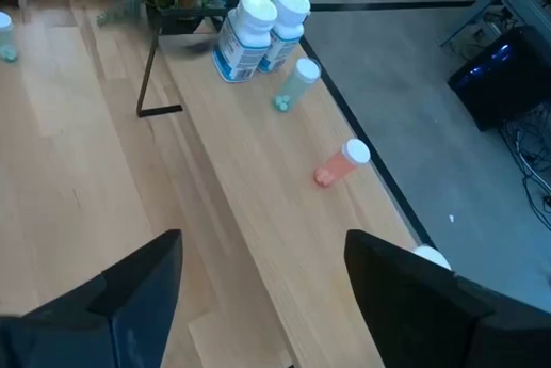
TCP vertical move in camera frame for the pale green bottle @ <296, 82> = up
forward gap from the fingertips along the approach axis to the pale green bottle @ <296, 82> (mm) = 278
lateral gap from the fingertips to the pink-red bottle @ <342, 163> (mm; use signs: + is right) = +104
L/R of the pale green bottle @ <296, 82> w.r.t. gripper = right
the pink-red bottle @ <342, 163> distance along gripper axis (mm) = 227
